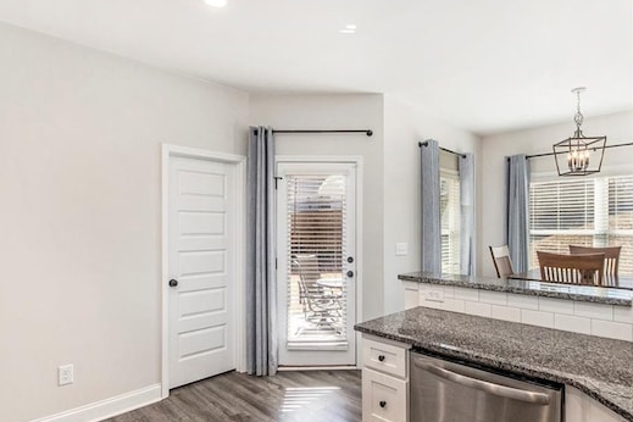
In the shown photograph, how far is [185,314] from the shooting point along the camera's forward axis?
11.2ft

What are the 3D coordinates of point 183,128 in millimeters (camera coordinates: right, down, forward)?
(-1141, -703, 3398)

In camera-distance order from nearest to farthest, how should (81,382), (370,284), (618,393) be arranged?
(618,393)
(81,382)
(370,284)

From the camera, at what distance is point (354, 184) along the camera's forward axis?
383 cm

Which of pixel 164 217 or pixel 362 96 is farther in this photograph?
pixel 362 96

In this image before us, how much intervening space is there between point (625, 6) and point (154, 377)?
4.17 meters

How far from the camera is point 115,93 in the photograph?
3019 millimetres

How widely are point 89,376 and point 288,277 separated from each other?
5.82ft

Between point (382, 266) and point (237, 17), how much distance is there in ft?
7.98

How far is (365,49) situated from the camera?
2.94m

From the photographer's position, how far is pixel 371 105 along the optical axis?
3.90 metres

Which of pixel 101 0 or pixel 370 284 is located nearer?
pixel 101 0

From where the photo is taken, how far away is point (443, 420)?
1567 mm

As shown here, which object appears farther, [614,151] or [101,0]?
[614,151]

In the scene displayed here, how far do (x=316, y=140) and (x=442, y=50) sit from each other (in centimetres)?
140

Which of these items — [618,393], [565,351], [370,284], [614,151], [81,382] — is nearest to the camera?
[618,393]

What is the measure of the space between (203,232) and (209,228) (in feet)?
0.23

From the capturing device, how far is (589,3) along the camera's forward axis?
2.30 metres

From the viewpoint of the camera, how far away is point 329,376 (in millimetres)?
3548

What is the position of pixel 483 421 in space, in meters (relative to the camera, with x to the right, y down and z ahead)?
(0.64, 0.81, 1.43)

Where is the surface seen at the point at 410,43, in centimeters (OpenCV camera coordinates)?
(68, -121, 285)

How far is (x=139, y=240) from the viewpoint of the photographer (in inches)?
122

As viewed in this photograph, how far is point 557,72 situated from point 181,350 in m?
4.09
